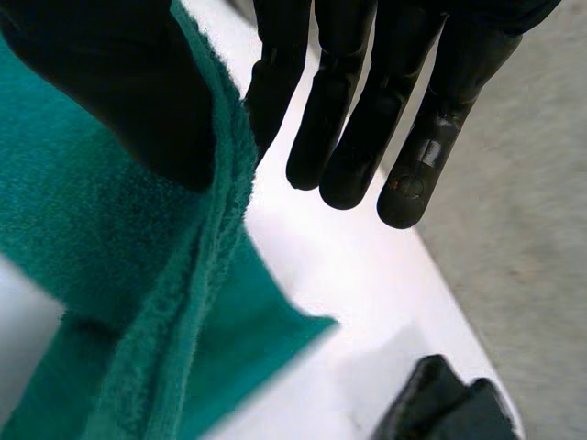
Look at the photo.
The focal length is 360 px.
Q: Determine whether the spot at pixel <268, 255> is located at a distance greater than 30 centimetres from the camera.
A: Yes
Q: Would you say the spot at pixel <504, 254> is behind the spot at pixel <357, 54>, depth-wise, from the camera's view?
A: Yes
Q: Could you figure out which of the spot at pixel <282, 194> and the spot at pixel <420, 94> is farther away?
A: spot at pixel <420, 94>
